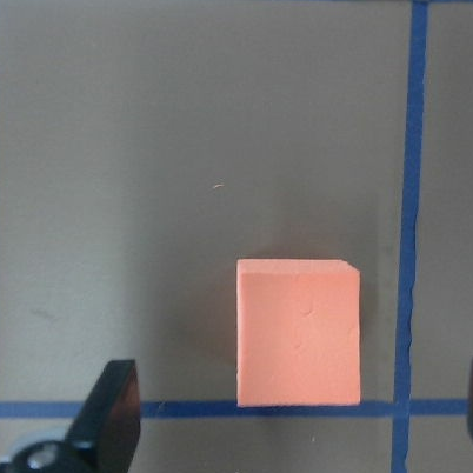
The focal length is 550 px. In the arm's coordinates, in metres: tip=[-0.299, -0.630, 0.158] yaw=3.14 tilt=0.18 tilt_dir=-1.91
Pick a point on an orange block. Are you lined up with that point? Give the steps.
Orange block: at (298, 305)
Spot straight below the gripper: (279, 314)
Error right in the image ~ 0.009 m
Error up in the image ~ 0.004 m
Image right, in the arm's axes = (cos(yaw), sin(yaw)) = (cos(3.14), sin(3.14)) = (-1.000, 0.002)
Image up, in the arm's axes = (-sin(yaw), cos(yaw)) = (-0.002, -1.000)
Move = error right * image right + error up * image up = 0.009 * (-1.000, 0.002) + 0.004 * (-0.002, -1.000) = (-0.009, -0.004) m
New position = tip + move = (-0.299, -0.630) + (-0.009, -0.004) = (-0.308, -0.634) m
Distance to move = sqrt((-0.009)**2 + (-0.004)**2) = 0.010 m
Lined up (within 0.02 m)? 0.010 < 0.02, so yes
